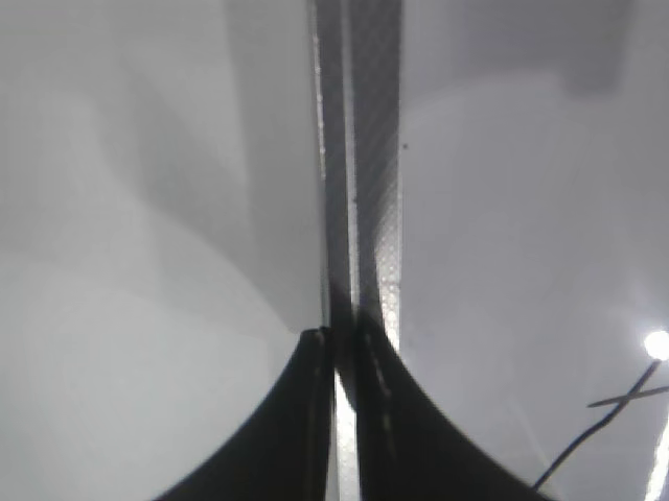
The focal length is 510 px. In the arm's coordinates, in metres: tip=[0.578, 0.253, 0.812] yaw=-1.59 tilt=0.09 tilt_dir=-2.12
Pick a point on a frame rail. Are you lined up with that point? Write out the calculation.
Frame rail: pixel (361, 156)
Going straight down, the gripper lands at: (343, 360)
Offset right in the picture ≈ 0.003 m
Offset up in the picture ≈ 0.053 m
Picture right, in the arm's axes = (cos(yaw), sin(yaw)) = (cos(-1.59), sin(-1.59)) = (-0.019, -1.000)
Picture up, in the arm's axes = (-sin(yaw), cos(yaw)) = (1.000, -0.019)
Move = offset right × picture right + offset up × picture up = 0.003 × (-0.019, -1.000) + 0.053 × (1.000, -0.019) = (0.053, -0.004) m
Target = tip + move = (0.578, 0.253) + (0.053, -0.004) = (0.631, 0.249) m
Length of the move = √(0.053² + (-0.004)²) = 0.053 m
Lined up (within 0.02 m)? 0.053 ≥ 0.02, so no
